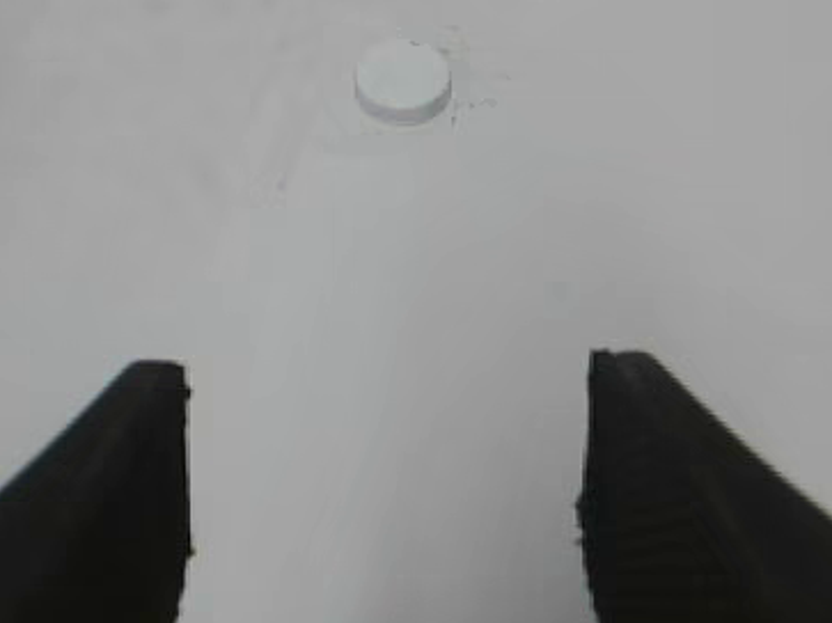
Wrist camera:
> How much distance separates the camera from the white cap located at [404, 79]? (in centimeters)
45 centimeters.
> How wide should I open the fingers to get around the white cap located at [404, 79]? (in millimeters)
38 millimeters.
